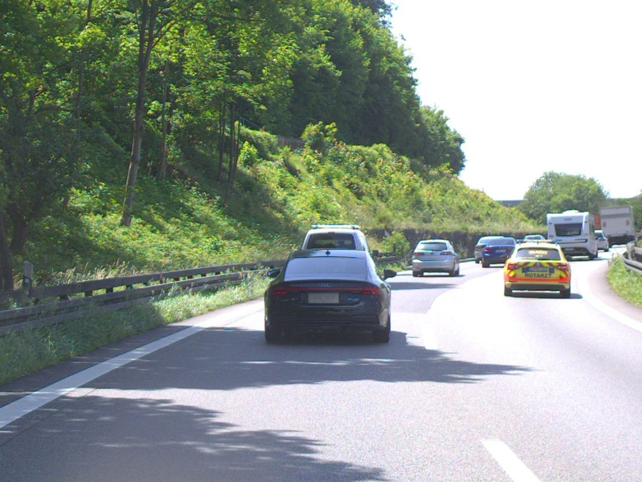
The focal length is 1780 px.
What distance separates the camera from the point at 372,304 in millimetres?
25635

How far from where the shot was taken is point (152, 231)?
6417 cm

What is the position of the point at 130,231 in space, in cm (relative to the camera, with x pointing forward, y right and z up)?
(6277, -674, 34)

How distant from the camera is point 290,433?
1450cm

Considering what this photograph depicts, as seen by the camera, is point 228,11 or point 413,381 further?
point 228,11

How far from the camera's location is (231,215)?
239 feet

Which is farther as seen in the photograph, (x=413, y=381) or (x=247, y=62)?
(x=247, y=62)

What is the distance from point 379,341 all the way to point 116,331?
407 cm

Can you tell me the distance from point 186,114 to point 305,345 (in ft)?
178

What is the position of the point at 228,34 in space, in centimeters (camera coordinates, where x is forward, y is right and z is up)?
(7994, -417, 921)

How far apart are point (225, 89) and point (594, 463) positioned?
61.4m

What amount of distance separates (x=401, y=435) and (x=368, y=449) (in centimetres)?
123

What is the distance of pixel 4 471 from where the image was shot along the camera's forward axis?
11.7 meters

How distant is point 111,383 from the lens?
18.9 meters

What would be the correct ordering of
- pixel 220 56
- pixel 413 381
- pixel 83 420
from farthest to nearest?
pixel 220 56 → pixel 413 381 → pixel 83 420

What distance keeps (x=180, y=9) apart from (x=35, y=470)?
5437cm

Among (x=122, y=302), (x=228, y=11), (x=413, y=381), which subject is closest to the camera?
(x=413, y=381)

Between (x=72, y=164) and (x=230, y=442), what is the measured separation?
130 feet

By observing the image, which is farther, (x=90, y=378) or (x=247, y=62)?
(x=247, y=62)

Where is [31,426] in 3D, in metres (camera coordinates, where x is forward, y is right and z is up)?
(14.56, -2.38, -1.52)

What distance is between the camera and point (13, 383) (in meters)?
18.4

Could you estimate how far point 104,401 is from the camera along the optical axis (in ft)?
55.7

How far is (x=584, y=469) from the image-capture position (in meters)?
12.4
